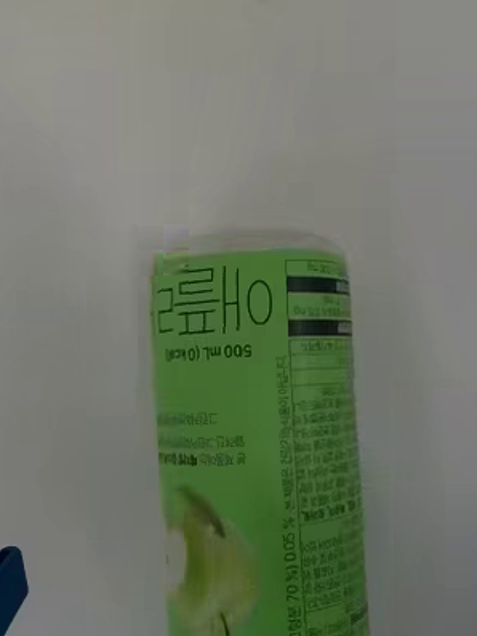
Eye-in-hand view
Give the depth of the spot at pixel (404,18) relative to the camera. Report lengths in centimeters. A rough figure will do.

25

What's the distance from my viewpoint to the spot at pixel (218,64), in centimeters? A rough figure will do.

25

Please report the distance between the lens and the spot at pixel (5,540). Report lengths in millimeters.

231

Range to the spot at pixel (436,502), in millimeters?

216

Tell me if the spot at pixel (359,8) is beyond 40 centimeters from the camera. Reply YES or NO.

NO

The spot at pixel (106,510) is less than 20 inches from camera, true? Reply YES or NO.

YES

